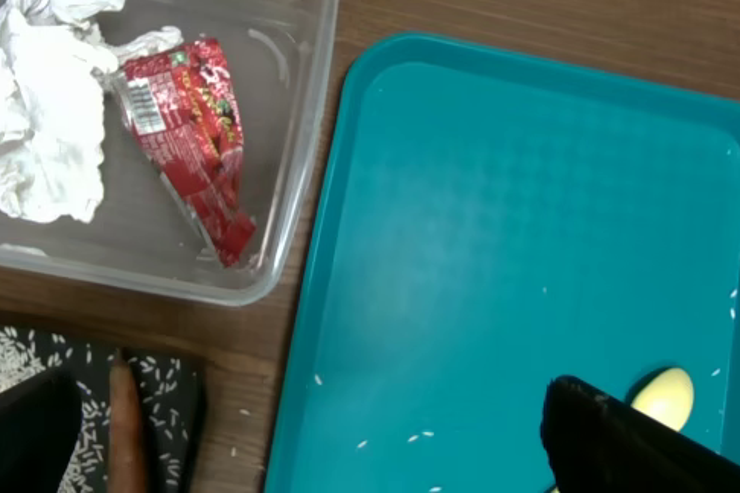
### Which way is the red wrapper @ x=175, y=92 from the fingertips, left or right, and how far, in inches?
3.2 inches left

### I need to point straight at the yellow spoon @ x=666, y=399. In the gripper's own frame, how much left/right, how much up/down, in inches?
8.8 inches right, 6.5 inches down

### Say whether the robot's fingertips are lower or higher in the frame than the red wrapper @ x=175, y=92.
lower

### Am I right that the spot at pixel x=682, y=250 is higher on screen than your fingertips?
yes

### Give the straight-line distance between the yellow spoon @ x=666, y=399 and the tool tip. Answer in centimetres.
32.0 centimetres

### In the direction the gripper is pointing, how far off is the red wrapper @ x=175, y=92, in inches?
8.9 inches

